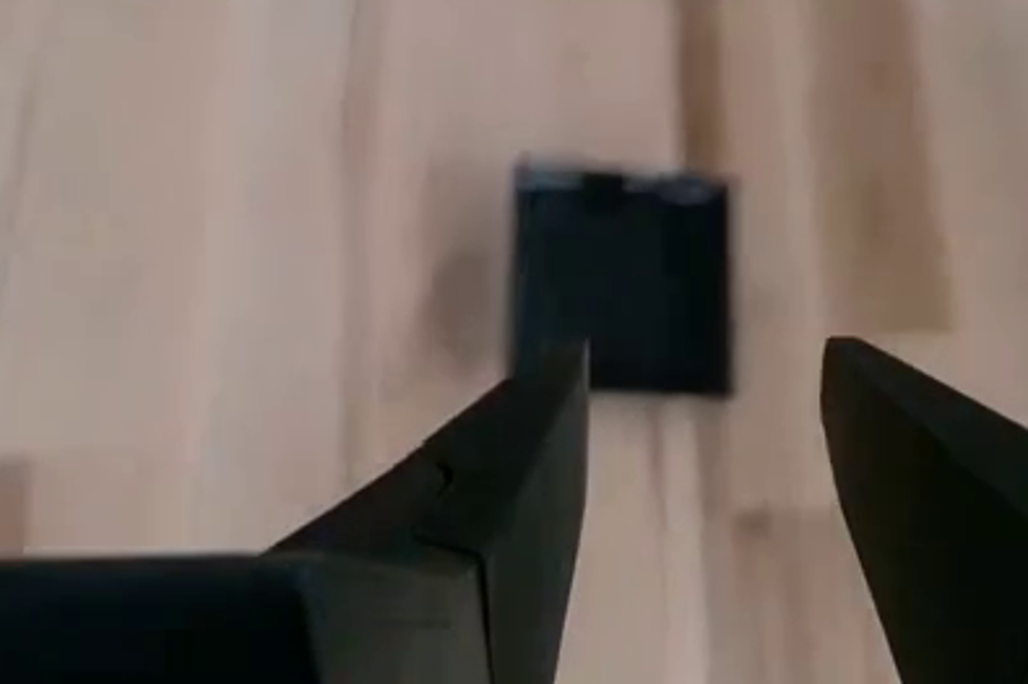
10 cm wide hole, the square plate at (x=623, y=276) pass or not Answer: yes
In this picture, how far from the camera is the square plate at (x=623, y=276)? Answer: 0.234 m
